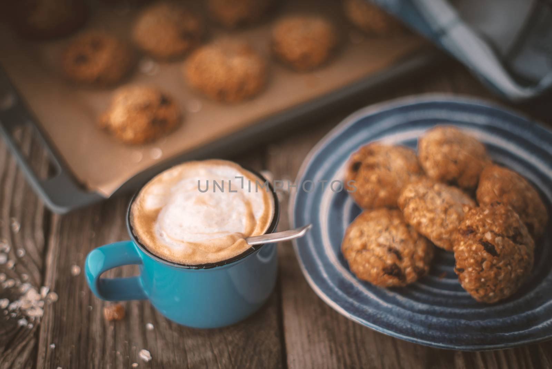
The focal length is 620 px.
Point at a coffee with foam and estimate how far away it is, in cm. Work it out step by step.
Position in the image: (201, 211)
Opposite edges: (131, 224), (273, 200)
Span in pixels = sqrt((273 - 131)^2 + (224 - 200)^2) = 144 px
Real span: about 7.8 cm
Distance = focal length * real span / span in pixels = 620 * 7.8 / 144 = 33.6 cm
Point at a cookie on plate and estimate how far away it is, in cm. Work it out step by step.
Position in the image: (493, 252)
Opposite edges: (490, 303), (495, 202)
Span in pixels = sqrt((495 - 490)^2 + (303 - 202)^2) = 101 px
Real span: about 5.4 cm
Distance = focal length * real span / span in pixels = 620 * 5.4 / 101 = 33.1 cm
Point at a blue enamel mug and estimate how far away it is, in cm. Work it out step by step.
Position in the image: (189, 282)
Opposite edges: (86, 276), (275, 283)
Span in pixels = sqrt((275 - 86)^2 + (283 - 276)^2) = 189 px
Real span: about 10.5 cm
Distance = focal length * real span / span in pixels = 620 * 10.5 / 189 = 34.4 cm
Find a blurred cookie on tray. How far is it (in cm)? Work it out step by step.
Position in the image: (227, 70)
Opposite edges: (184, 68), (266, 73)
Span in pixels = sqrt((266 - 184)^2 + (73 - 68)^2) = 82 px
Real span: about 7.2 cm
Distance = focal length * real span / span in pixels = 620 * 7.2 / 82 = 54.4 cm
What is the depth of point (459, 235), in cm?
33.9
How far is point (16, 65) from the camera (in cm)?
56.8
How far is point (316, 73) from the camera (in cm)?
55.2
